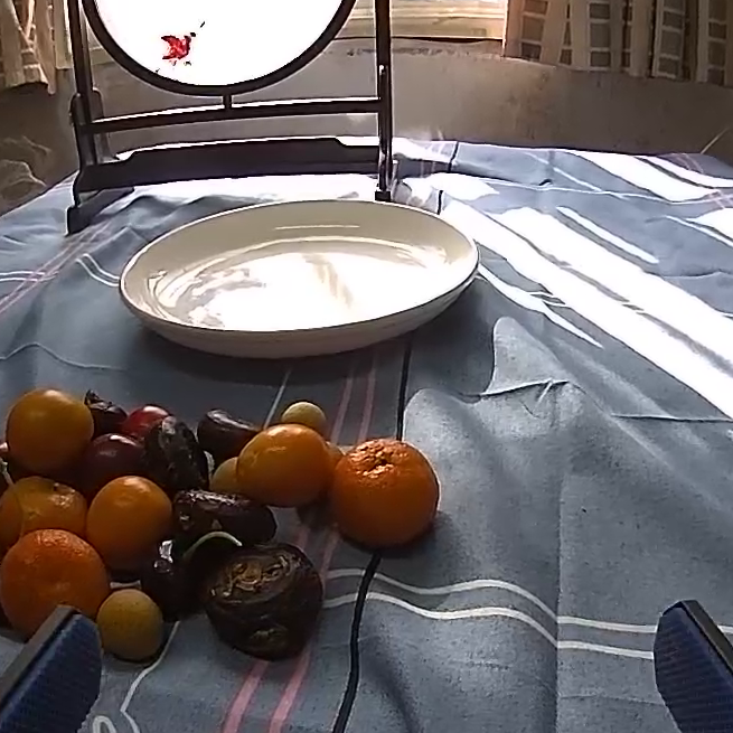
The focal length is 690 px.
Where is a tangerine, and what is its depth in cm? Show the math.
Location: (386, 485)
Edges: (330, 492), (439, 492)
Size in pixels = 439 - 330 = 109 px
Physical size ~ 4.4 cm
Distance = focal length * physical size / size in pixels = 690 * 4.4 / 109 = 27.9 cm
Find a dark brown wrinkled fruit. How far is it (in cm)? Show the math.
Location: (199, 515)
Edges: (173, 521), (271, 513)
Size in pixels = sqrt((271 - 173)**2 + (521 - 513)**2) = 98 px
Physical size ~ 3.9 cm
Distance = focal length * physical size / size in pixels = 690 * 3.9 / 98 = 27.5 cm
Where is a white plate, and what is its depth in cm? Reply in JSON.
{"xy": [299, 278], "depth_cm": 51.8}
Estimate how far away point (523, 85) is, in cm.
125.7
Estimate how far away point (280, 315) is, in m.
0.467
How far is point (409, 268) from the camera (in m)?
0.516
